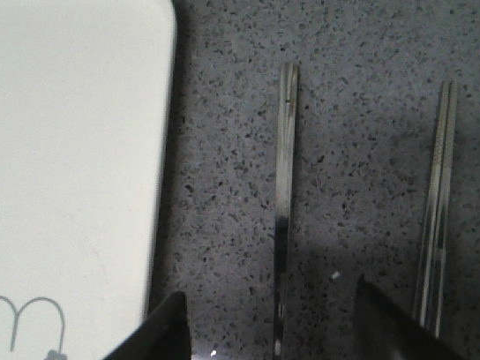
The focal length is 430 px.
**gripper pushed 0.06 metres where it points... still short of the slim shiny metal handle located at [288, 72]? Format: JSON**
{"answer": true}

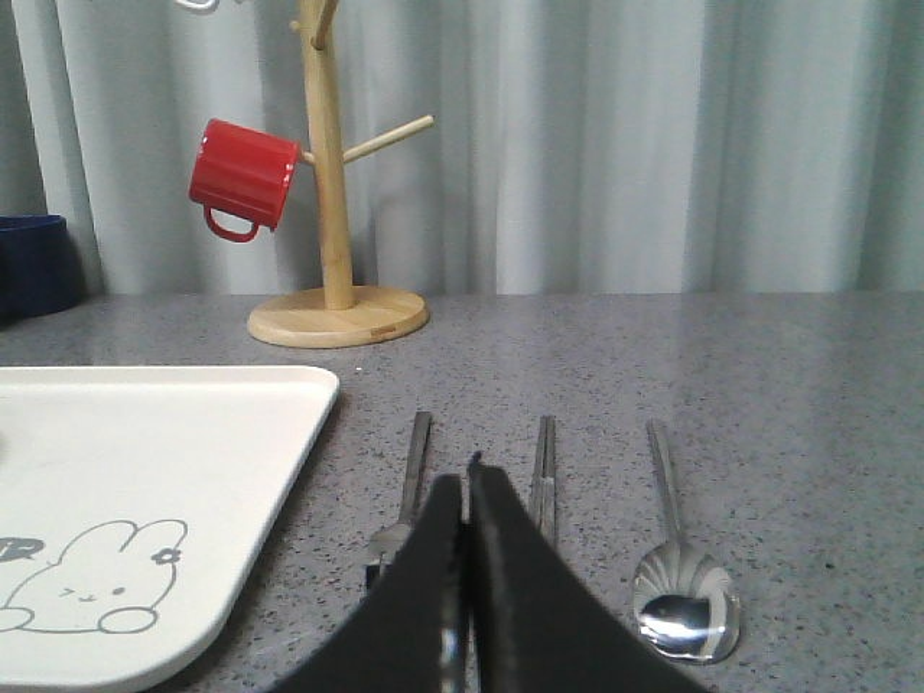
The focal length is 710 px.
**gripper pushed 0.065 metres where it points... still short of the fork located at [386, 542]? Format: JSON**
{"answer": true}

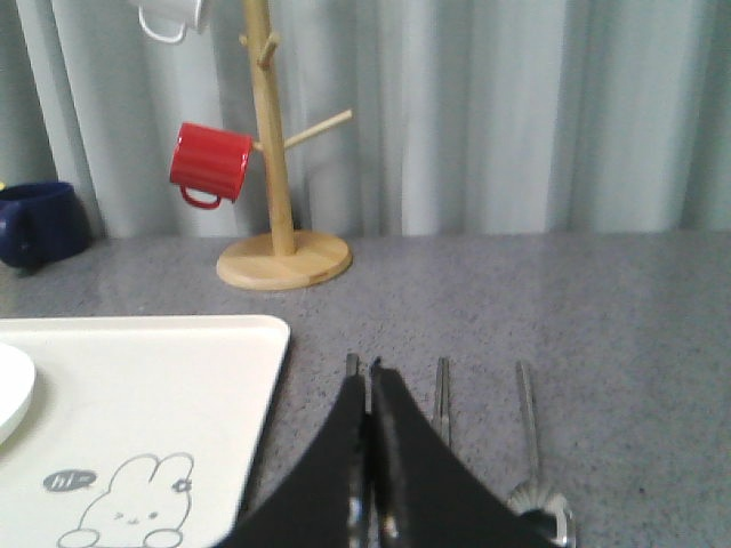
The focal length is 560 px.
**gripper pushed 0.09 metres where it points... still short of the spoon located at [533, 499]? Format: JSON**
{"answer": true}

